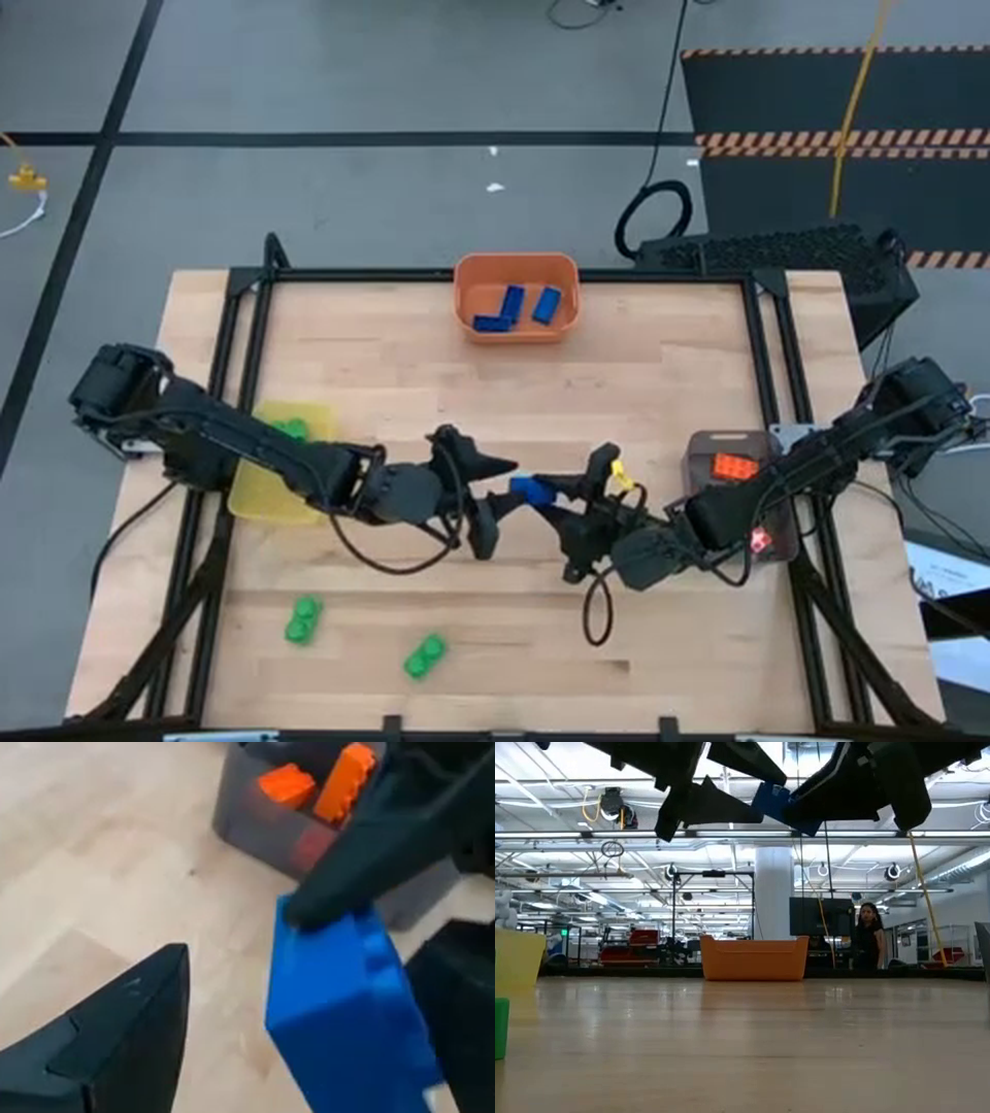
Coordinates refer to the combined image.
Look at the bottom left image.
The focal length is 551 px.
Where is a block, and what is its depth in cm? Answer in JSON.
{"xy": [348, 1027], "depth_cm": 9.7}
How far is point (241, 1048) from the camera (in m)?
0.302
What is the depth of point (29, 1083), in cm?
5.8
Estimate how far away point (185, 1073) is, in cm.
28.1
